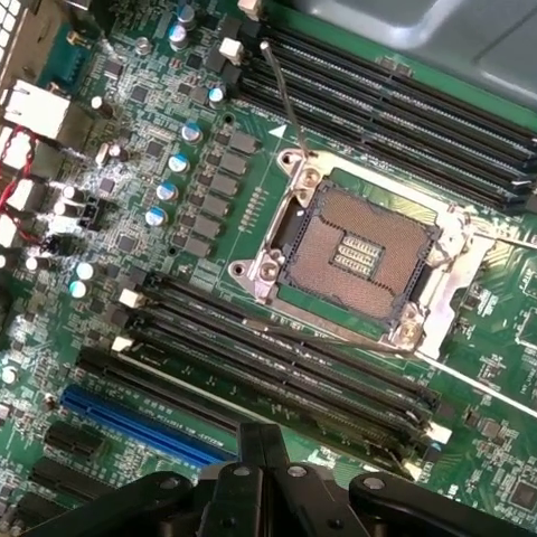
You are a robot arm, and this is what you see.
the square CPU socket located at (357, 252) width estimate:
2.3 inches
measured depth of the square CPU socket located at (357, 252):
8.0 inches
